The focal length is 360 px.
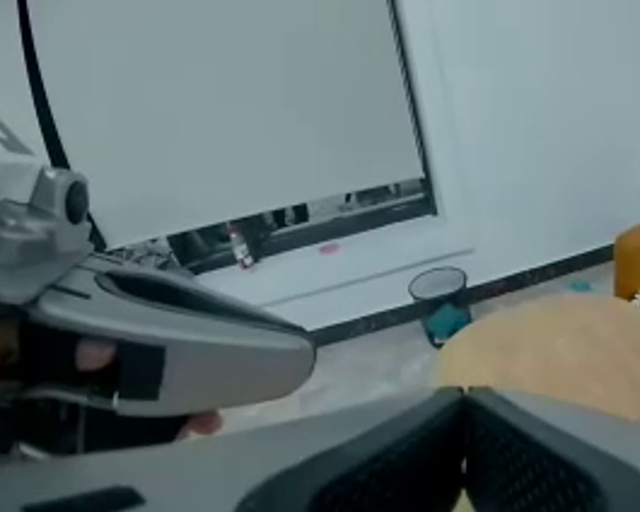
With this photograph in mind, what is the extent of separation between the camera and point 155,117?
1625 millimetres

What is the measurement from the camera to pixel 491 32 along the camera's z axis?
112.3cm

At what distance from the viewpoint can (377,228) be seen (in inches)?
69.50

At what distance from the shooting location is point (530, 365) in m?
0.60

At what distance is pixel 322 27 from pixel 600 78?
1.20m

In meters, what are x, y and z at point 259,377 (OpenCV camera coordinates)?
(-0.024, 0.045, 0.143)

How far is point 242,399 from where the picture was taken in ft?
0.47

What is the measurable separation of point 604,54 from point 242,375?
1.68 metres

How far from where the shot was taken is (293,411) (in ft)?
4.65

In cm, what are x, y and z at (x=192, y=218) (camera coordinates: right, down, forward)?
(-60.3, -16.5, 178.5)

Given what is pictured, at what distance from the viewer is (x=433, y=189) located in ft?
5.05

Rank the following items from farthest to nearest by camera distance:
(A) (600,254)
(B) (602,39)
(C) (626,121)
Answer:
1. (A) (600,254)
2. (C) (626,121)
3. (B) (602,39)

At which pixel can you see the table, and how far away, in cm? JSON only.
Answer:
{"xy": [563, 344], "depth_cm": 59.8}

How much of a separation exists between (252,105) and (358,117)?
1.495 ft

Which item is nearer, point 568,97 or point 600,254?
point 568,97

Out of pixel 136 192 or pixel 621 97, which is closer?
pixel 621 97

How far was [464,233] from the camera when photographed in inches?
56.98

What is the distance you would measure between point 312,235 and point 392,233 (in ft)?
1.34
